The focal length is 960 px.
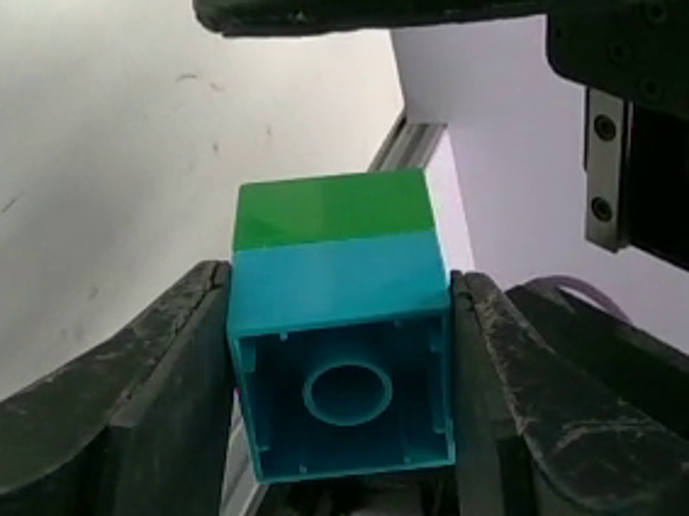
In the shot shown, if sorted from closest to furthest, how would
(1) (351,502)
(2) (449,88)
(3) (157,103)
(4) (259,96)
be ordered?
(3) (157,103)
(4) (259,96)
(1) (351,502)
(2) (449,88)

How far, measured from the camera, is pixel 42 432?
85mm

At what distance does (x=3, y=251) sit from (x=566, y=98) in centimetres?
47.7

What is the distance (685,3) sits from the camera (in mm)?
163

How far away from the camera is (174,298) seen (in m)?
0.129

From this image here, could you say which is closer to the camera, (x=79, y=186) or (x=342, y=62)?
(x=79, y=186)

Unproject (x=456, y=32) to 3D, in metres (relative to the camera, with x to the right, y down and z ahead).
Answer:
(0.080, -0.160, 0.668)

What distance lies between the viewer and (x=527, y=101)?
2.267 feet

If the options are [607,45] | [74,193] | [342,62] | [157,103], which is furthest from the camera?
[342,62]

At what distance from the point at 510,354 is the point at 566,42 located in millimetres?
102

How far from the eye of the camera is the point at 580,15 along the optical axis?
0.182 metres

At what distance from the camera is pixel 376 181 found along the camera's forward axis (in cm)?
16.1

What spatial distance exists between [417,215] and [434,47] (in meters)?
0.551

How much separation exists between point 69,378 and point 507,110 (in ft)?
2.076

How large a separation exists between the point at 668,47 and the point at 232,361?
9.8cm

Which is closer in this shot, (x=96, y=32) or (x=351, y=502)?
(x=96, y=32)

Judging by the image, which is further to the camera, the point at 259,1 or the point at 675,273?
the point at 675,273

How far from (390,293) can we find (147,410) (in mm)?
52

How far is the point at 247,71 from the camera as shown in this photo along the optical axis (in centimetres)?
44.5

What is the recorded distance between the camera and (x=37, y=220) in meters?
0.317

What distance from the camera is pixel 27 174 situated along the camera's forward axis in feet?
1.019

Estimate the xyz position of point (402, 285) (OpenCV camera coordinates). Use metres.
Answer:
(0.009, 0.004, 0.139)

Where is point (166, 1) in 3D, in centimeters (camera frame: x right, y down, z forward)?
(-7.1, -10.4, 38.0)
